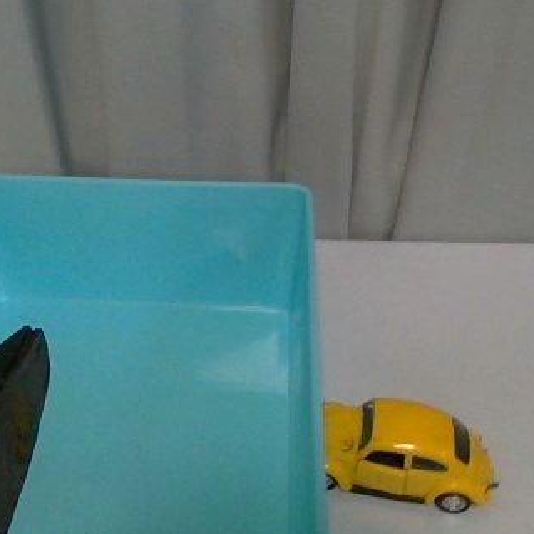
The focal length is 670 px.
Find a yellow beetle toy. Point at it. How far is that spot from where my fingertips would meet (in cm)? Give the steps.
Where the fingertips would meet: pixel (304, 332), depth ≈ 10.2 cm
Yellow beetle toy: pixel (405, 452), depth ≈ 33.9 cm
Ahead = object depth - fingertip depth = 33.9 - 10.2 = 23.7 cm
Right of the fingertips ≈ 7.3 cm
Down from the fingertips ≈ 11.1 cm
Straight-line distance = √(ahead² + right² + down²) = √(23.7² + 7.3² + 11.1²) = 27.2 cm
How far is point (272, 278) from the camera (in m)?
0.47
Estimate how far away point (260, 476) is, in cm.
35.9
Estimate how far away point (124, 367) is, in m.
0.43
